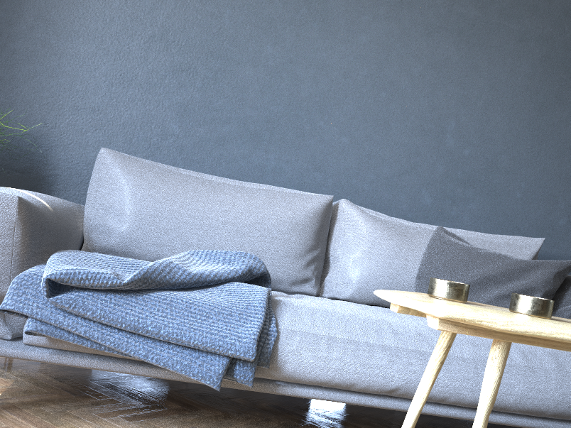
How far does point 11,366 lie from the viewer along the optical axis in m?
2.17

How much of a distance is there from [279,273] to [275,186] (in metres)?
0.51

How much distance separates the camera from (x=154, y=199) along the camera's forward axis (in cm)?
214

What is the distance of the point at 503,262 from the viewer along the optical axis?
6.77 ft

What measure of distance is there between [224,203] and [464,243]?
86 centimetres

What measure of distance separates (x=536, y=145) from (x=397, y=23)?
2.70 feet

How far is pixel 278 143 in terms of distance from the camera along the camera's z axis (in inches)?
102

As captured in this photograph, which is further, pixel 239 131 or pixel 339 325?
pixel 239 131

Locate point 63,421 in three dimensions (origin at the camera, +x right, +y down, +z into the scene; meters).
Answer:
(-0.61, 0.57, 1.72)

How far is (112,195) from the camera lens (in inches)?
84.6

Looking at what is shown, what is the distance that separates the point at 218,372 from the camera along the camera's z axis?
4.98ft

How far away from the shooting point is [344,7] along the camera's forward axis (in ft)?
8.71

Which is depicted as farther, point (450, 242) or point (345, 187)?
point (345, 187)

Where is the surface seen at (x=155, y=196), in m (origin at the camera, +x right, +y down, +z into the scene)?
(-0.44, -0.06, 2.14)

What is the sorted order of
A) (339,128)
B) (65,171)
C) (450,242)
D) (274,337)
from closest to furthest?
1. (274,337)
2. (450,242)
3. (65,171)
4. (339,128)

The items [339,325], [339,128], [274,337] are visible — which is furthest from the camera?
[339,128]

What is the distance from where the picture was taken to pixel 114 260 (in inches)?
70.0

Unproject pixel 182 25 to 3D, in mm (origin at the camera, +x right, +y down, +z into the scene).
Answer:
(-409, -749, 2547)

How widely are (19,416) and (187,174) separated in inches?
37.5

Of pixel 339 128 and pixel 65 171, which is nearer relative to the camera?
pixel 65 171

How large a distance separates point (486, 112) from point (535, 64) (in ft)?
1.06

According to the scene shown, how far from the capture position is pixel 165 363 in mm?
1499

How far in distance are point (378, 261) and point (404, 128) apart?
0.71m
